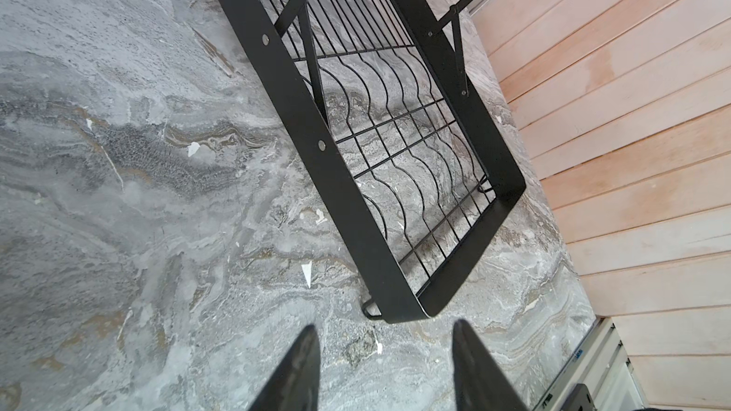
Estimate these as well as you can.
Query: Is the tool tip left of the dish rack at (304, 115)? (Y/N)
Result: N.
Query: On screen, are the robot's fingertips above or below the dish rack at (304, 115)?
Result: The robot's fingertips appear below the dish rack at (304, 115) in the frame.
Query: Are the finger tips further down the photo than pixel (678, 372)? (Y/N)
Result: N.
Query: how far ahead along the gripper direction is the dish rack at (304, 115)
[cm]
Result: Around 18.4 cm forward.
